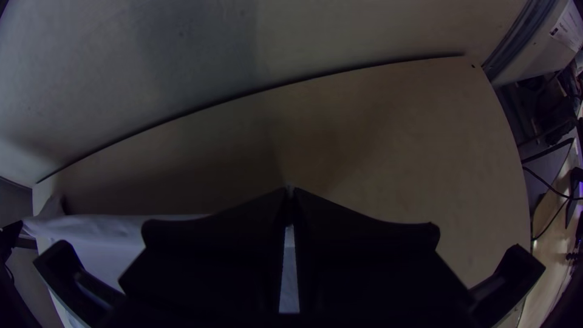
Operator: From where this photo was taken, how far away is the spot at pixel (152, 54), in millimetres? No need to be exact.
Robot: 146mm.
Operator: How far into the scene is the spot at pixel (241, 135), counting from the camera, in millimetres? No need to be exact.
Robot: 201mm.
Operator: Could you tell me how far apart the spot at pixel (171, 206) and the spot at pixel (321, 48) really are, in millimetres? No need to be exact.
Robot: 224mm.
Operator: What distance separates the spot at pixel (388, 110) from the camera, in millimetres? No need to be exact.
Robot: 192mm.
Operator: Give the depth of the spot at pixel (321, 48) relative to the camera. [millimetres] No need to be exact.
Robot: 195mm.
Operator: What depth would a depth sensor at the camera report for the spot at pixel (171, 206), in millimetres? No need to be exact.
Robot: 184mm.
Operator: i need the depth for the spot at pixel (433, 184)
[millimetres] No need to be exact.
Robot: 164mm.
